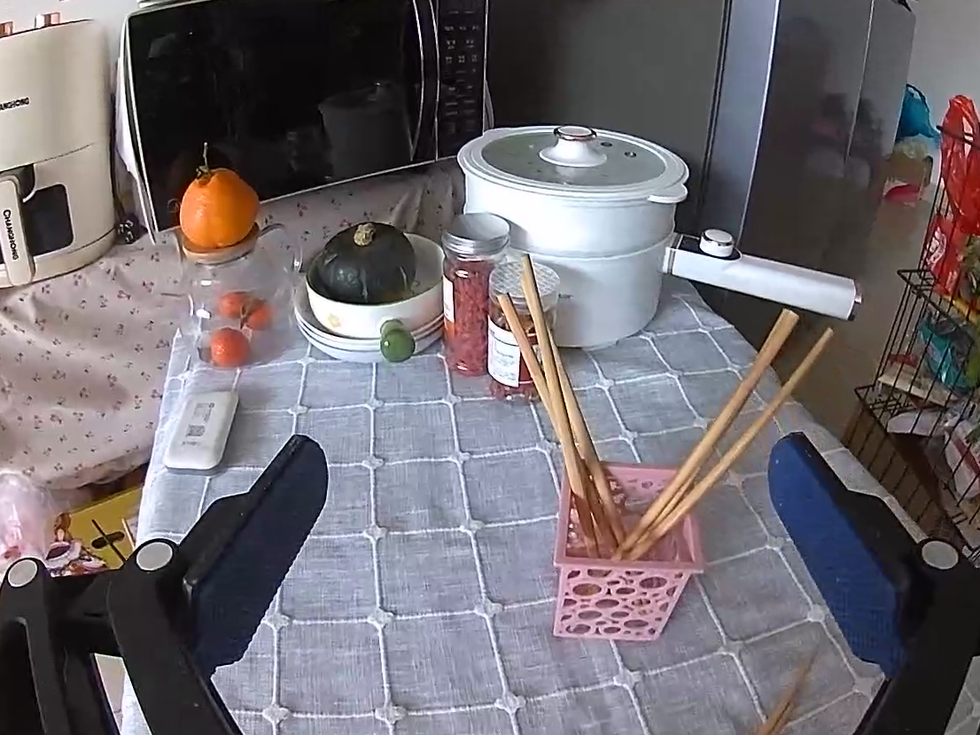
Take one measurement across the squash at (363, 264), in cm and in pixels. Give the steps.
Physical size ≈ 7.9 cm
Opposite edges: (363, 222), (363, 303)
Apparent size = 303 - 222 = 81 px
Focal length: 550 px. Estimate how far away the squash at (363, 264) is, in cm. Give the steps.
Distance from the camera = focal length * physical size / apparent size = 550 * 7.9 / 81 = 53.6 cm
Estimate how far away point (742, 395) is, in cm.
27.4
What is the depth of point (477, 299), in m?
0.474
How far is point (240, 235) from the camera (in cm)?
45.5
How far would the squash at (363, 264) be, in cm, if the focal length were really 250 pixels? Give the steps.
Distance from the camera = focal length * physical size / apparent size = 250 * 7.9 / 81 = 24.4 cm
